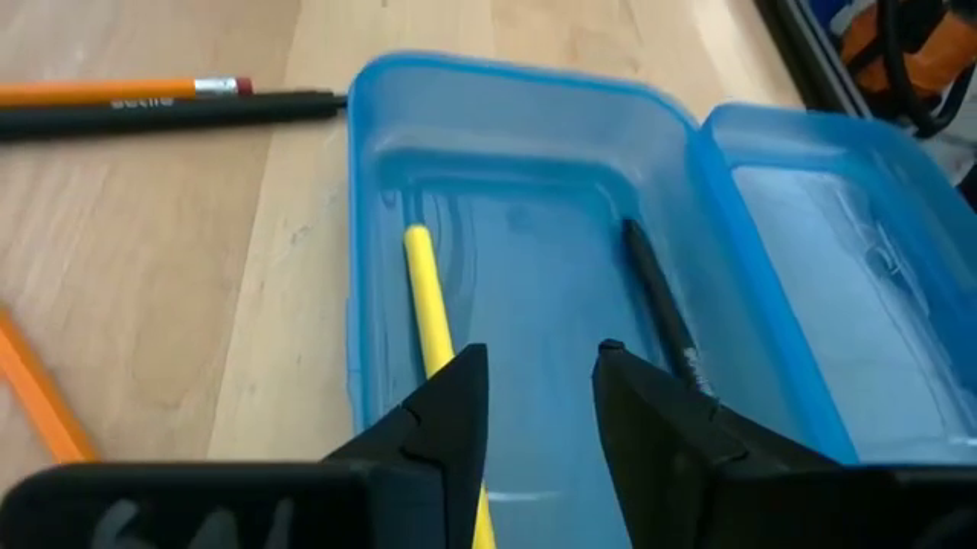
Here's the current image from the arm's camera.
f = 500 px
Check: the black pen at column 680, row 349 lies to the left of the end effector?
no
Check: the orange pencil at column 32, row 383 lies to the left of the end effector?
yes
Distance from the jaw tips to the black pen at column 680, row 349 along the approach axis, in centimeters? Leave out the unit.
7.3
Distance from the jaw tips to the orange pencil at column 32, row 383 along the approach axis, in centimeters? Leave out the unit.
1.3
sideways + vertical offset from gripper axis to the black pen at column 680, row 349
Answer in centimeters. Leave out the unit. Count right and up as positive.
[6.3, -3.7]
